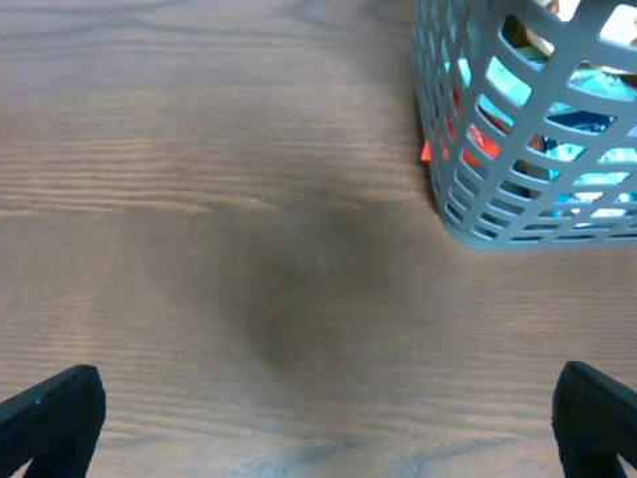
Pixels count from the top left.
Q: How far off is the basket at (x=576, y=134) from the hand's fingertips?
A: Around 0.164 meters
